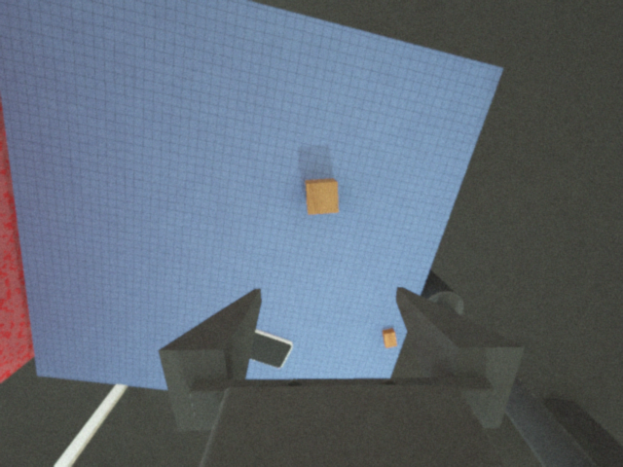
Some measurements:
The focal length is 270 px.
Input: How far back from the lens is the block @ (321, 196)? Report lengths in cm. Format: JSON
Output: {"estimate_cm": 44}
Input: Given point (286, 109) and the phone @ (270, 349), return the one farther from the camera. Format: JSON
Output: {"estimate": "phone @ (270, 349)"}
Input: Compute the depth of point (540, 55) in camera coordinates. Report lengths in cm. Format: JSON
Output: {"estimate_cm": 125}
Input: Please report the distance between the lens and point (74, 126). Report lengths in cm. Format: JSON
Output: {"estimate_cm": 44}
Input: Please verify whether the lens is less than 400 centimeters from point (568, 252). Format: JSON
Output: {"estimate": true}
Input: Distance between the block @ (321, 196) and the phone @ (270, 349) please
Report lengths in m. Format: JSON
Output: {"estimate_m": 0.36}
